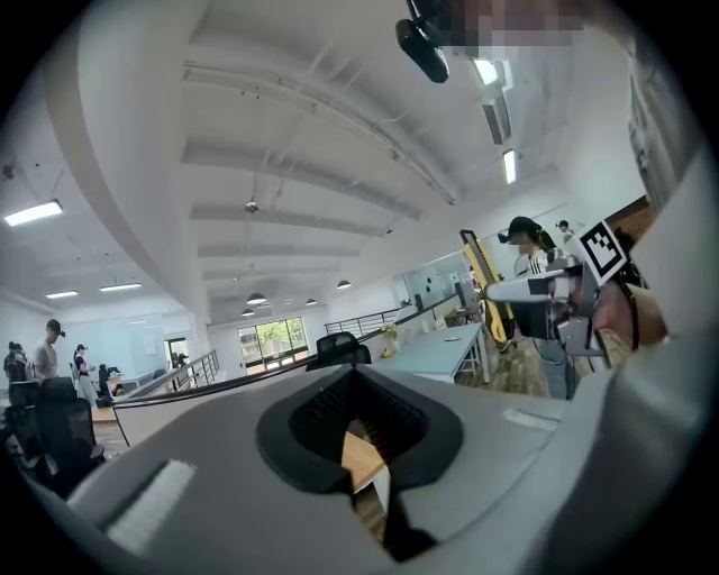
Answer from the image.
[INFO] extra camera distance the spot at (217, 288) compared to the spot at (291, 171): 3.03 metres
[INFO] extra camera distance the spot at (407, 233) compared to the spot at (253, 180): 3.39 metres
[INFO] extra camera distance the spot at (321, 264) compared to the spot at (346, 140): 4.74 metres
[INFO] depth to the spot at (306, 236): 4.93 metres
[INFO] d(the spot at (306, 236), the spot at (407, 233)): 3.47 metres
